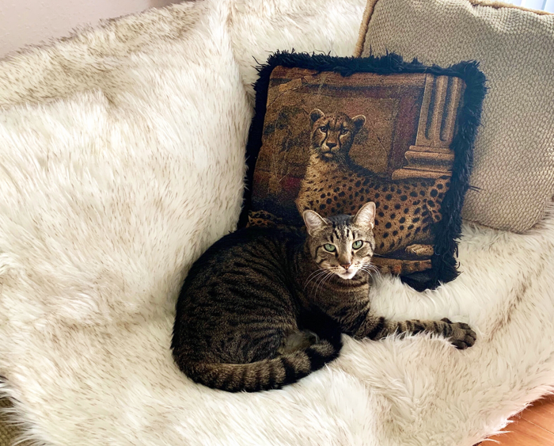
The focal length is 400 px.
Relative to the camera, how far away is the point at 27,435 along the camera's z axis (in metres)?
0.69

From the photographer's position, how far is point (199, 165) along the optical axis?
103 cm

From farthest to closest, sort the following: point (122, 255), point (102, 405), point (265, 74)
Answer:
point (265, 74), point (122, 255), point (102, 405)

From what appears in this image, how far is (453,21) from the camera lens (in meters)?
0.94

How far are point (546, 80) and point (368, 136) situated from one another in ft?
1.30

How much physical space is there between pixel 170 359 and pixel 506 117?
93 centimetres

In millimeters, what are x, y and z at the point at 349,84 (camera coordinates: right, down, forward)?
(175, -334, 970)

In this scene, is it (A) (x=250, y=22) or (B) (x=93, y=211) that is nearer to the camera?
(B) (x=93, y=211)

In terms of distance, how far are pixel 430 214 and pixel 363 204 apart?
0.15 m

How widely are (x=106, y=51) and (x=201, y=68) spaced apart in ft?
0.93

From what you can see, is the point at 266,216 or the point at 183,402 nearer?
the point at 183,402

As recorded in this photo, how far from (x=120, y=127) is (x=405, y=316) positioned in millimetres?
797

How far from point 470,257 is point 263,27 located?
83cm

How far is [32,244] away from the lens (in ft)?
2.64

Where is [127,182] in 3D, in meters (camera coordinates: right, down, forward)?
(-0.34, -0.09, 0.92)

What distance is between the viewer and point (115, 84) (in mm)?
1024

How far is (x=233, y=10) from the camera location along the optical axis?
1157 millimetres

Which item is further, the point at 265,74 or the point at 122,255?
the point at 265,74

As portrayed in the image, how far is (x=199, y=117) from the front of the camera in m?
1.04

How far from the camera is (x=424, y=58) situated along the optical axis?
96 centimetres

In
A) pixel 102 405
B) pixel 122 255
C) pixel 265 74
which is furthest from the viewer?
pixel 265 74

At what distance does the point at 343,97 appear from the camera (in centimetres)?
97

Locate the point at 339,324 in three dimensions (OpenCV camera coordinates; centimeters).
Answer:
(15, 24, 94)
